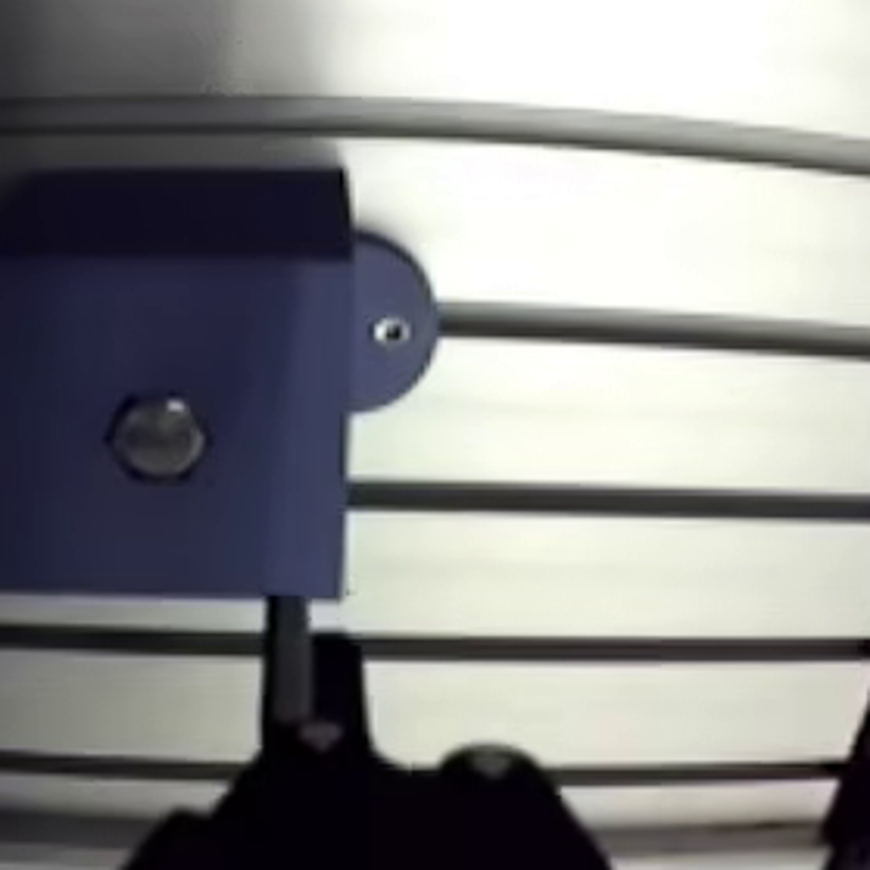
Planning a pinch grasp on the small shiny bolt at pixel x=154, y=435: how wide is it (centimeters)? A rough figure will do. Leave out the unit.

2

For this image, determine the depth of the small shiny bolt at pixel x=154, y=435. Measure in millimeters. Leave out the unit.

229

